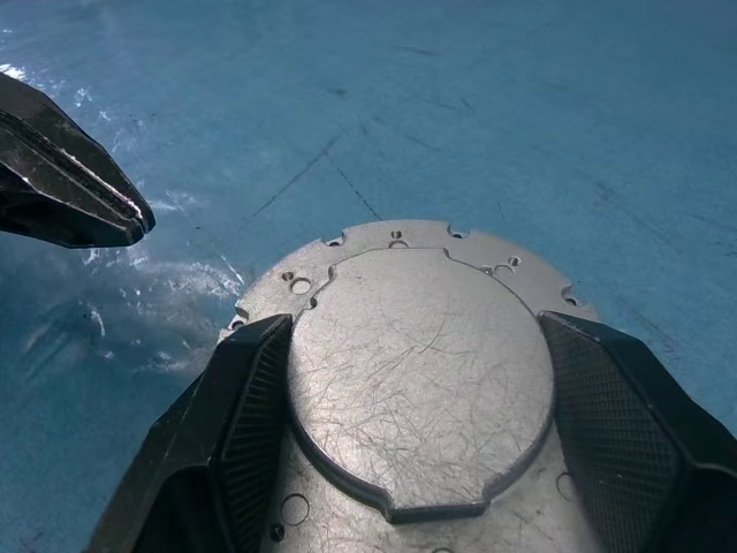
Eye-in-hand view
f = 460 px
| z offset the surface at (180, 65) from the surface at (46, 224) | 21.3 cm. |
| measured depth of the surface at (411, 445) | 8.1 cm. |
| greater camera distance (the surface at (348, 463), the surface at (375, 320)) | The surface at (375, 320). |
